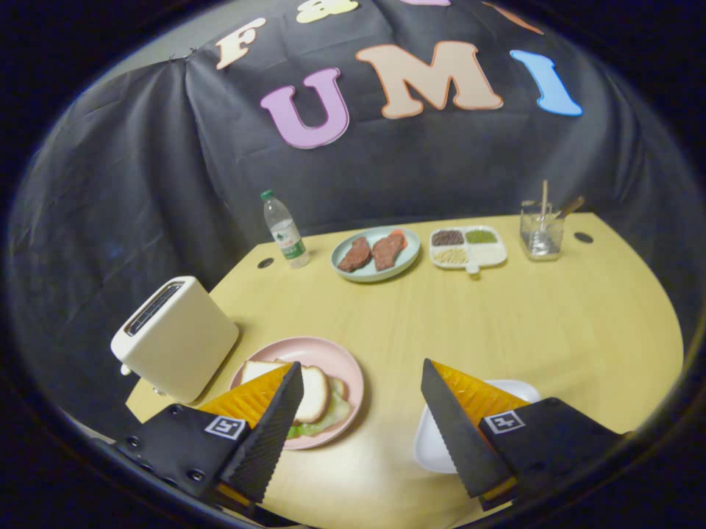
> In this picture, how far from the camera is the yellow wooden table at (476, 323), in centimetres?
31.9 cm
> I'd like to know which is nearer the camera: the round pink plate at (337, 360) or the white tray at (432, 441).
the white tray
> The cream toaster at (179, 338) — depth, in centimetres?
30.0 cm
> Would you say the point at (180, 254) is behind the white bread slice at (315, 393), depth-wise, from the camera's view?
yes
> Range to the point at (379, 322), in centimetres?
38.2 cm
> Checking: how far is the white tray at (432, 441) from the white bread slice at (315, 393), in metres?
0.158 m
